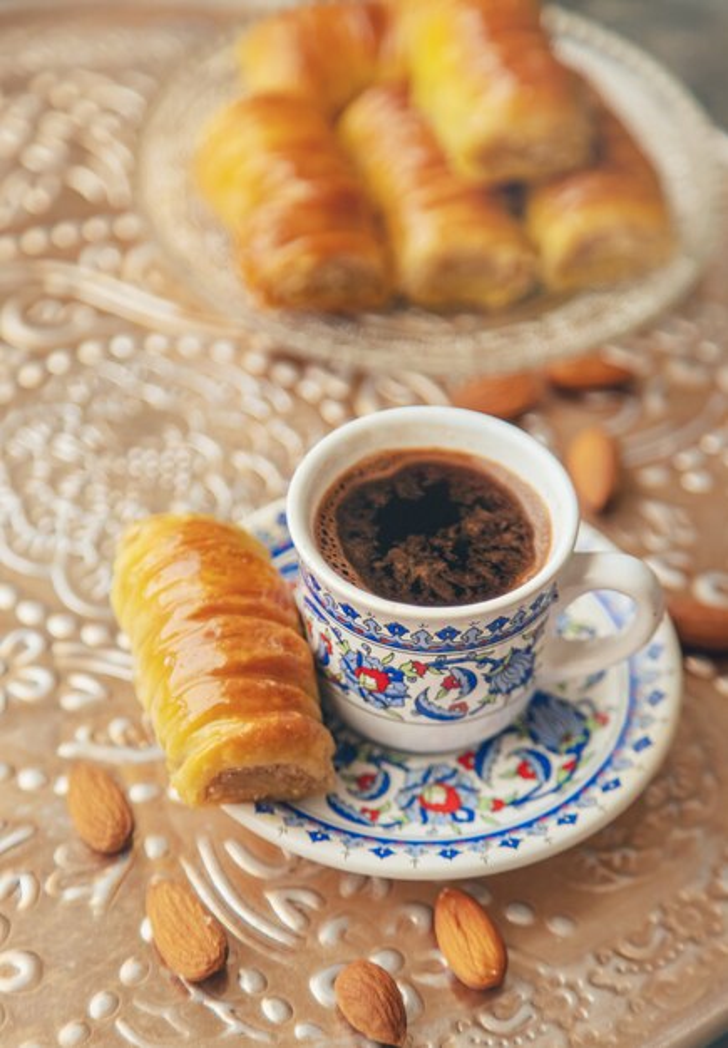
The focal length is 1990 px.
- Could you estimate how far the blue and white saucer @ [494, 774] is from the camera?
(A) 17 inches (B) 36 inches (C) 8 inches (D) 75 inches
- (A)
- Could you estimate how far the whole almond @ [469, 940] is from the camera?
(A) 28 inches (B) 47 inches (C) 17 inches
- (C)
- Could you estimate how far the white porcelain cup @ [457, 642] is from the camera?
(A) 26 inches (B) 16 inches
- (B)
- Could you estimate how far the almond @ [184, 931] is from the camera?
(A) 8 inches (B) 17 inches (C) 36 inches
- (B)
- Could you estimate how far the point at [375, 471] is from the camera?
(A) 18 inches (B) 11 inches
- (A)
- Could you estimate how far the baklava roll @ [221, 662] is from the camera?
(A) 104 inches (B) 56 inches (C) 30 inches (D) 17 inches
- (D)
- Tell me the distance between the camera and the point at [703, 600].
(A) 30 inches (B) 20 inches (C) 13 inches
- (B)
